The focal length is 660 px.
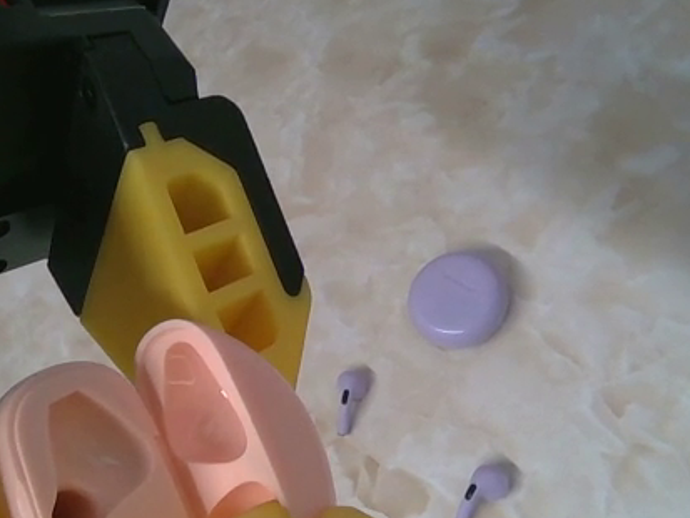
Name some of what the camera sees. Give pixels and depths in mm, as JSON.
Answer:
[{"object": "lid", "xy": [223, 406], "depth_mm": 92}, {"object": "closed round purple case", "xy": [461, 298], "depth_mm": 322}]

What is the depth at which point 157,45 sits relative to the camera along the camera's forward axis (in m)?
0.118

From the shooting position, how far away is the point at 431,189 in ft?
1.255

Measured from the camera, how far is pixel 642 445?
0.277 meters

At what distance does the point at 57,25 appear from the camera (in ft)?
0.353

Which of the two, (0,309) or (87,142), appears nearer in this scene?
(87,142)

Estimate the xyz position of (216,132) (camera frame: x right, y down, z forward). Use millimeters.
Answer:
(-23, -23, 119)

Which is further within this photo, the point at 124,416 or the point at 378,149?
the point at 378,149

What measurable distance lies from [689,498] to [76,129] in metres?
0.261

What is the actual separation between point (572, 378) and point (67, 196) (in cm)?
24.3

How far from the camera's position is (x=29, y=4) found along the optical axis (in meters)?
0.108

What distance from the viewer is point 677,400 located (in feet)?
0.915

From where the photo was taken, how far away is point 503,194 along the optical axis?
14.17 inches

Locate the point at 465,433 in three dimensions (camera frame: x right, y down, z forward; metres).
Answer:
(0.056, 0.083, 0.310)

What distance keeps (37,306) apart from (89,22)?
437 mm

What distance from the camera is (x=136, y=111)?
0.110 meters

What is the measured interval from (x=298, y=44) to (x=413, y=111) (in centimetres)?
13.0

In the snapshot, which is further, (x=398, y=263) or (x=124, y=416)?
(x=398, y=263)
